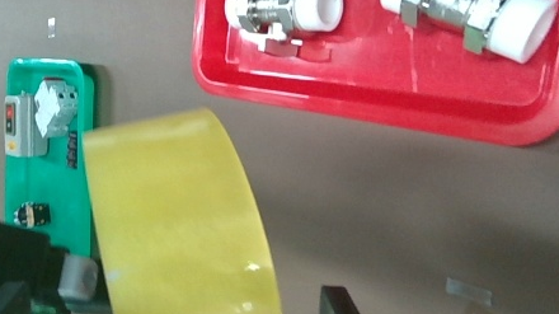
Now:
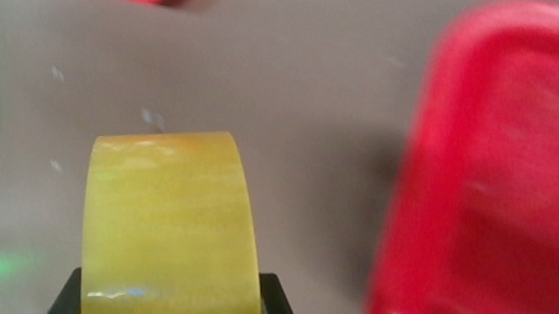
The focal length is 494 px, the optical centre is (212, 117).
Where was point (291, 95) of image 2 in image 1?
out of view
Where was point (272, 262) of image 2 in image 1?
out of view
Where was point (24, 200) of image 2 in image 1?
out of view
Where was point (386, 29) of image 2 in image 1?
out of view
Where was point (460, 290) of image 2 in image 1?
out of view
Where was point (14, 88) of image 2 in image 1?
hidden
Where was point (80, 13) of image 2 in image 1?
[304, 141]
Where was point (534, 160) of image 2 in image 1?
out of view
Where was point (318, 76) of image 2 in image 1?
out of view
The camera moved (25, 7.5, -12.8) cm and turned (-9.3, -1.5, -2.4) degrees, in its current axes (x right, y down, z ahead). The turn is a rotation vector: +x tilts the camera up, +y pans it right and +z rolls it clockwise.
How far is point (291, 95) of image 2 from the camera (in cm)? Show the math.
Match in image 1: out of view, so can't triangulate
Estimated depth ≈ 36.0 cm
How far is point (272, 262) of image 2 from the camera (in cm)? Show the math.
Match in image 1: out of view, so can't triangulate
Estimated depth ≈ 39.4 cm
